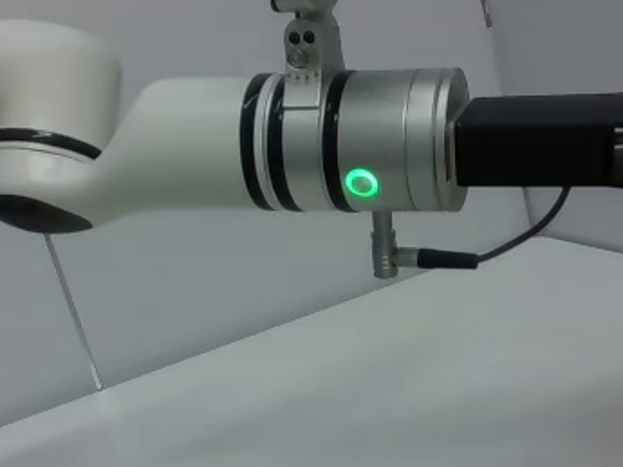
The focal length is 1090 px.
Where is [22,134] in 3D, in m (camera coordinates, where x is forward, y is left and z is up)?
(0.480, 0.126, 0.043)

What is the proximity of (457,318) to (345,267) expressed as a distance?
147 millimetres

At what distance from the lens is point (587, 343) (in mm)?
699

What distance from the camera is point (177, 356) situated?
2.932 feet

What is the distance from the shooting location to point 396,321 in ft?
2.776

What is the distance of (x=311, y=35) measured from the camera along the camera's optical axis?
1.418ft

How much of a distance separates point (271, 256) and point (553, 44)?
27.9cm

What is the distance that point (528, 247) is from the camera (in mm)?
948

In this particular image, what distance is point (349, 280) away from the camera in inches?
36.81

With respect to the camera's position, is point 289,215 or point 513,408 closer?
point 513,408

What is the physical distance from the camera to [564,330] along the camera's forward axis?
0.732 meters

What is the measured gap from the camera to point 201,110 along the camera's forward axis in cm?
45.3

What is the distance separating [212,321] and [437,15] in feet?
1.035

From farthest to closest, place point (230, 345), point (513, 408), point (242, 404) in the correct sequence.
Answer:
point (230, 345) > point (242, 404) > point (513, 408)

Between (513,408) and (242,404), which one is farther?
(242,404)

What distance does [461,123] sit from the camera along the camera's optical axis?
1.364 ft

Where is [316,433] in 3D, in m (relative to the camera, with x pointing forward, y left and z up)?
(0.671, -0.003, -0.124)

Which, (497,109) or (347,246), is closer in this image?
(497,109)

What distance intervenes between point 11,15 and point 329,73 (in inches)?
17.24

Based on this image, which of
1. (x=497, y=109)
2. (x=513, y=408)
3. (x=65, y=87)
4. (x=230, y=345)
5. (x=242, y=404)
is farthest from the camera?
(x=230, y=345)

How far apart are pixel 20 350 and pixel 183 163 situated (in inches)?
17.61

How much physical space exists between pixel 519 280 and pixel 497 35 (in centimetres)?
21.4

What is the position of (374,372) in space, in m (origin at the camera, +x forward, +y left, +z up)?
(0.747, -0.044, -0.096)
